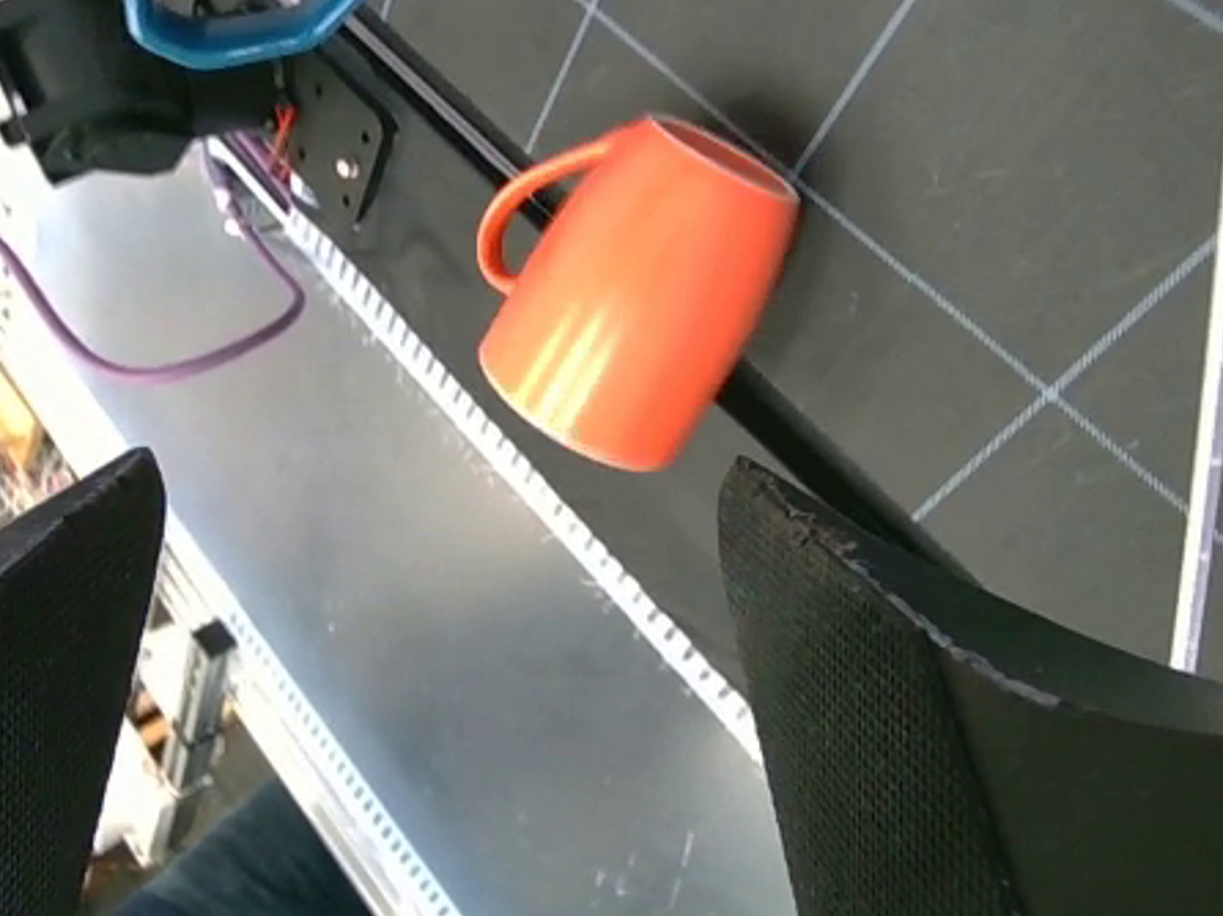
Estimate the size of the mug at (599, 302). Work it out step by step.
Real size ≈ 11.5 cm
Edge pixels: (529, 420), (704, 129)
Size in the image = √((704 - 529)² + (420 - 129)²) = 340 px
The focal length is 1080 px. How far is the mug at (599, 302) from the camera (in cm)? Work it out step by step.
Distance from the camera = focal length × real size / size in the image = 1080 × 11.5 / 340 = 36.5 cm
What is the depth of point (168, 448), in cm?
83.0
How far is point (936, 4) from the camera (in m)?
0.319
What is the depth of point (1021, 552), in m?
0.352
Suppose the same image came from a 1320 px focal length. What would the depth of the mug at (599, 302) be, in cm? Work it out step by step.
Distance from the camera = focal length × real size / size in the image = 1320 × 11.5 / 340 = 44.6 cm
